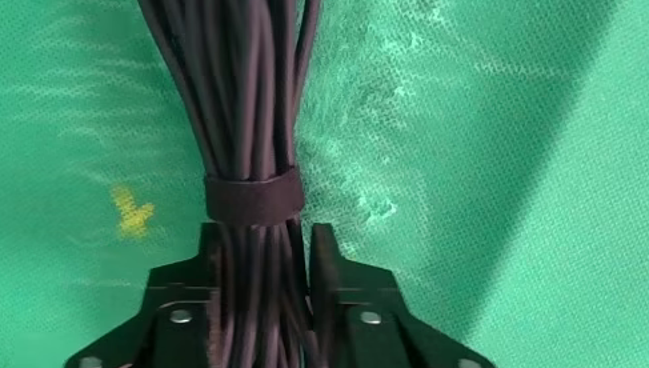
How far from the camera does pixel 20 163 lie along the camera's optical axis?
0.143 metres

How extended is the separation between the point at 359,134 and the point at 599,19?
65mm

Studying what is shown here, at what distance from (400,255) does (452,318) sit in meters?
0.027

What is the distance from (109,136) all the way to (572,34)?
0.120 m

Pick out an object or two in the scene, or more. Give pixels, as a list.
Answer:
- cable (240,66)

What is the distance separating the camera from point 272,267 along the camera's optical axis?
141 millimetres

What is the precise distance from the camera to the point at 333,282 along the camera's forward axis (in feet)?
0.437

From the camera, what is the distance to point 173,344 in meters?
0.107

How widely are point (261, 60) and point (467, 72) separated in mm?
59

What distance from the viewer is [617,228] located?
6.94 inches

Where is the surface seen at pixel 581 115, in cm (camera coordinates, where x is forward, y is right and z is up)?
(16.5, 6.6, 1.7)

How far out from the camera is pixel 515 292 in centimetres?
17.7

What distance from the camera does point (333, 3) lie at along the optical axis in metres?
0.146

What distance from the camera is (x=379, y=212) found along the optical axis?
6.45 inches

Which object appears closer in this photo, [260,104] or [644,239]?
[260,104]

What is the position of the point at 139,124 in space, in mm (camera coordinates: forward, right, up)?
(146, -48, 15)
